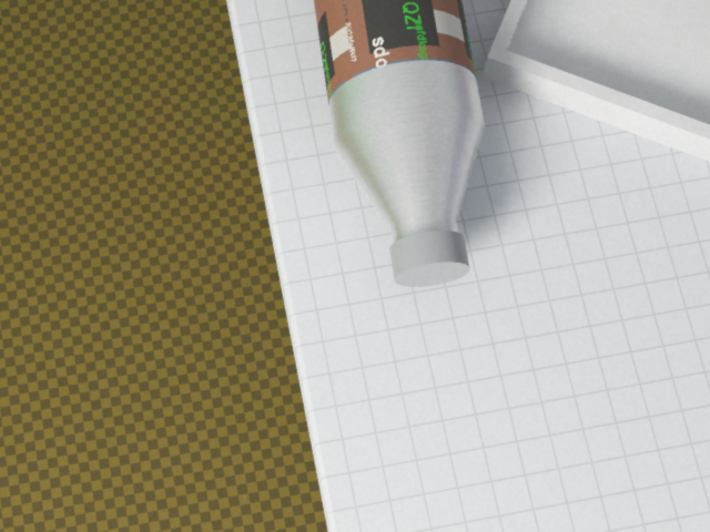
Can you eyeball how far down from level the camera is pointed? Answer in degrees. 71 deg.
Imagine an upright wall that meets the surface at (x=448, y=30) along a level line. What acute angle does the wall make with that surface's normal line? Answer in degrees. 38 deg.
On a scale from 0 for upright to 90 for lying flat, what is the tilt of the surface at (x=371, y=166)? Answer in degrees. 31 deg.
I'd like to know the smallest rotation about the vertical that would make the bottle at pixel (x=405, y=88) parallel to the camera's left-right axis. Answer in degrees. 82 deg.
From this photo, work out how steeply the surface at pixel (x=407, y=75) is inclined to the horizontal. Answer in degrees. 2 deg.
